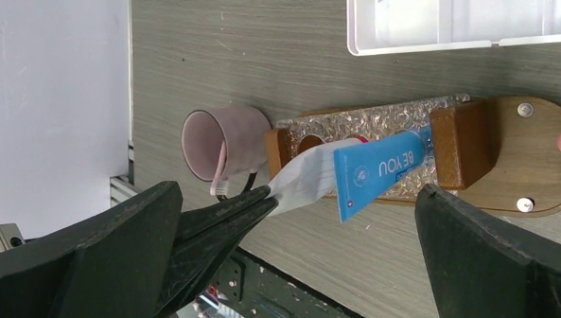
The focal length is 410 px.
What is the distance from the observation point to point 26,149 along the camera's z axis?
743 millimetres

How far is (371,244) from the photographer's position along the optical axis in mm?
469

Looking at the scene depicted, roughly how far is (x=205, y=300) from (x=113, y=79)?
1.516ft

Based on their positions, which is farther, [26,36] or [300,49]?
[26,36]

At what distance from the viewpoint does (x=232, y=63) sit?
56.9 cm

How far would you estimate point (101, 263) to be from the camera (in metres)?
0.10

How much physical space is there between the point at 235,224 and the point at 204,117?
0.30 m

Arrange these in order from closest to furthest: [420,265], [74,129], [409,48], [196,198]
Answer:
[409,48]
[420,265]
[196,198]
[74,129]

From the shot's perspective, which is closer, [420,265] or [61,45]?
[420,265]

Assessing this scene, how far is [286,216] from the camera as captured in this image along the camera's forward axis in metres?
0.55

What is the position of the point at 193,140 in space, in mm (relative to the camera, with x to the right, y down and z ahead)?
(-110, -24, 529)

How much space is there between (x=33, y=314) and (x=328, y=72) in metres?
0.42

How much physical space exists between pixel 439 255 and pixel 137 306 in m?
0.09

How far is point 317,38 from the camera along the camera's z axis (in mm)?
465

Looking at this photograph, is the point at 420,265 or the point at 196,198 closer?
the point at 420,265

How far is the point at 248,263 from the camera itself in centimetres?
62.2

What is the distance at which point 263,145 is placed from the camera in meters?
0.53

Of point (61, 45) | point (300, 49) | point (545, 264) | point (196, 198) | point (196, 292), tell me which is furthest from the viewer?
point (61, 45)

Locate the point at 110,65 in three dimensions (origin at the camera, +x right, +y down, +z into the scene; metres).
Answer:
(-0.333, -0.184, 0.812)

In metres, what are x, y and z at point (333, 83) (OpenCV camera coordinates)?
(0.061, -0.086, 0.462)

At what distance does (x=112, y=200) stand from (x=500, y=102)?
0.79 meters

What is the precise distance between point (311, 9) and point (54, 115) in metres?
0.55

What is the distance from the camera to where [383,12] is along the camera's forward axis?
400mm
